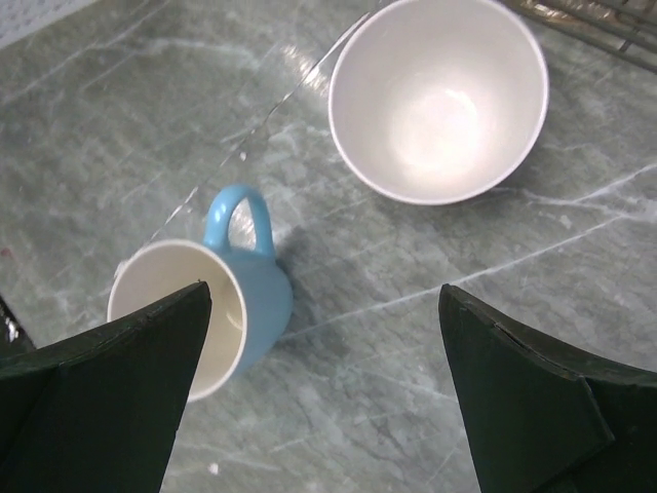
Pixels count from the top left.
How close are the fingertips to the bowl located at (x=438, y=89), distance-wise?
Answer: 17.9 centimetres
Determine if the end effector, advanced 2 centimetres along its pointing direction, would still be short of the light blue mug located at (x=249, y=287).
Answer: yep
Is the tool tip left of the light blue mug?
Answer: nope
